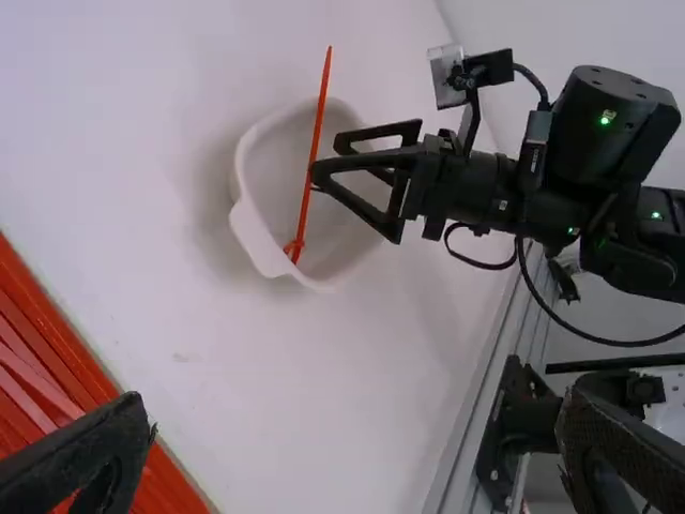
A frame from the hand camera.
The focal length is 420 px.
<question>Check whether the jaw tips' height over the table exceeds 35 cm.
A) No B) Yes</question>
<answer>A) No</answer>
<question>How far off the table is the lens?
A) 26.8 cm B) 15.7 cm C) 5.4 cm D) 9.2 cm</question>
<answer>A) 26.8 cm</answer>
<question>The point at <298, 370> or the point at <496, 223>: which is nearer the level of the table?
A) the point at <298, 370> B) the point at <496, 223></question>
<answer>A) the point at <298, 370></answer>
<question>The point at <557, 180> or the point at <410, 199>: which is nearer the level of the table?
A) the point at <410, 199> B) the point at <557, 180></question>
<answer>A) the point at <410, 199></answer>
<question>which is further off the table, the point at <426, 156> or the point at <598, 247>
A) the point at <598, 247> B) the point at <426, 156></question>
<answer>A) the point at <598, 247></answer>
